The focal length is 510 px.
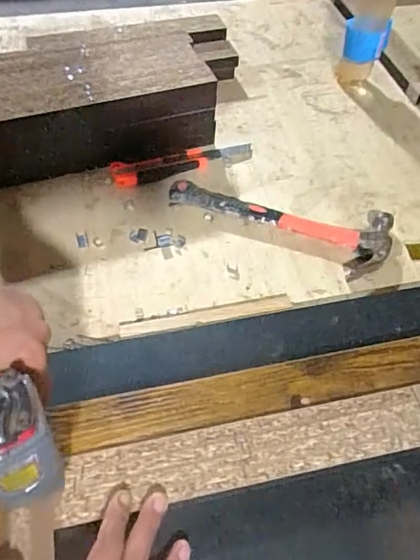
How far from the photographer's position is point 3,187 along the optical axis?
628 mm

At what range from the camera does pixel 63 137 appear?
24.25 inches

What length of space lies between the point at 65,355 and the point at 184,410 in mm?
131

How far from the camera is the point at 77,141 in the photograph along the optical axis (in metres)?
0.630

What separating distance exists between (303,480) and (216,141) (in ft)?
1.537

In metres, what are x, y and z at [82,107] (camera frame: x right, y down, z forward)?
(-0.155, -0.209, 0.595)

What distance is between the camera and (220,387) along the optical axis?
1.504 feet

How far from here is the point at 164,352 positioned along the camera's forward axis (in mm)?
491

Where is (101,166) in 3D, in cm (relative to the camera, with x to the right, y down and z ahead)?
(-14.6, -15.3, 66.5)

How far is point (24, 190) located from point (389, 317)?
46.1 centimetres

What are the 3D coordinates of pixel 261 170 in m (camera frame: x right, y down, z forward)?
(0.070, -0.151, 0.689)

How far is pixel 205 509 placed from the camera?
41.3 cm

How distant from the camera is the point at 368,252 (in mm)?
590

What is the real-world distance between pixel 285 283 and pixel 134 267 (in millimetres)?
171

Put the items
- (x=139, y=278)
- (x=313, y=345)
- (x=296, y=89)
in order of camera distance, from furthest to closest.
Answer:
(x=296, y=89) > (x=139, y=278) > (x=313, y=345)

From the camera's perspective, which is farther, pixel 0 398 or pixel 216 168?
pixel 216 168

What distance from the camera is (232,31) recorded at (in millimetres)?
918

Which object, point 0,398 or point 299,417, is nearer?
point 0,398

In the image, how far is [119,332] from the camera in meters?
0.517

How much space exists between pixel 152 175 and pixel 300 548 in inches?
17.62

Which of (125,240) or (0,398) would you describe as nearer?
(0,398)

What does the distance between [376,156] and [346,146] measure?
0.045 metres

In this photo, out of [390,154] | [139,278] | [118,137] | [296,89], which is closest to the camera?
[139,278]
